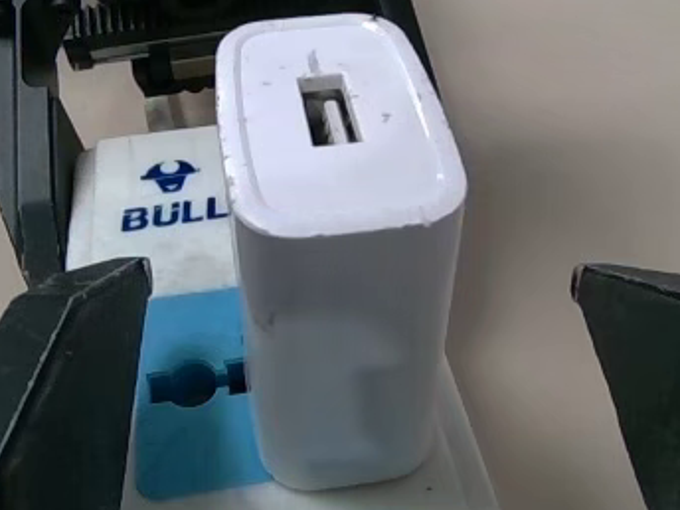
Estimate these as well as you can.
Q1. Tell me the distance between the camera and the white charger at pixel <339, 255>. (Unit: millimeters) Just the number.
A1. 83

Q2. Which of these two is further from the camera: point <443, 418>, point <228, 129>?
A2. point <443, 418>

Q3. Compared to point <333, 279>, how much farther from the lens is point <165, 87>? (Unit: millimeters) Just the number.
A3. 100

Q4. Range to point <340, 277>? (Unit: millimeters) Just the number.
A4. 85

